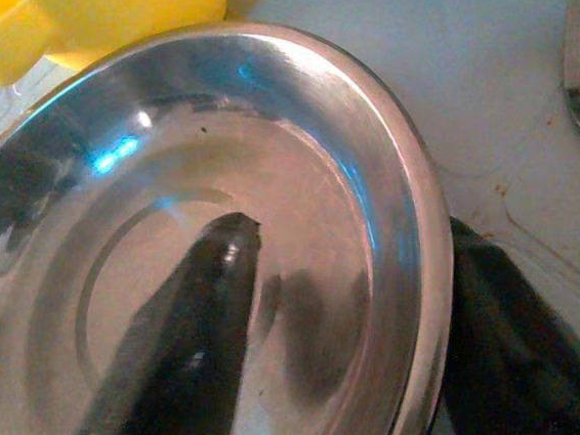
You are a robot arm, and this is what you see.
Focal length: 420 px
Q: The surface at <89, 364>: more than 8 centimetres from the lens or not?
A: Yes
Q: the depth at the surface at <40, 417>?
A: 13 centimetres
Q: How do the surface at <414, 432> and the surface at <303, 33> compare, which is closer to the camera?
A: The surface at <414, 432>
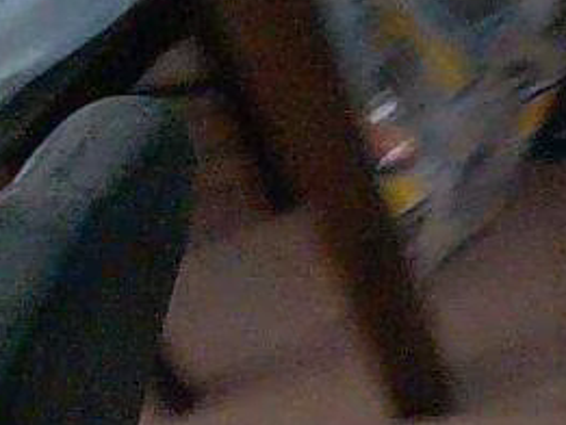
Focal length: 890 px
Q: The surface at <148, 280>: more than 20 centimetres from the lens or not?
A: No
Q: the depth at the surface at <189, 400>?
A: 108 centimetres
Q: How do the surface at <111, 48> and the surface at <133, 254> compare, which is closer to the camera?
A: The surface at <133, 254>
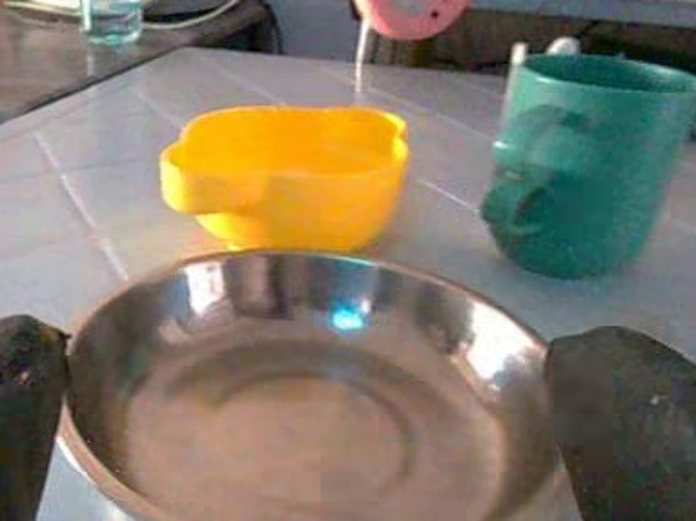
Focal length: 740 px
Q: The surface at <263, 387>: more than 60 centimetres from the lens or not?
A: No
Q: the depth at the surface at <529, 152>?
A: 35 centimetres
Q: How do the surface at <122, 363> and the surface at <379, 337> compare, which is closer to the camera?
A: The surface at <122, 363>
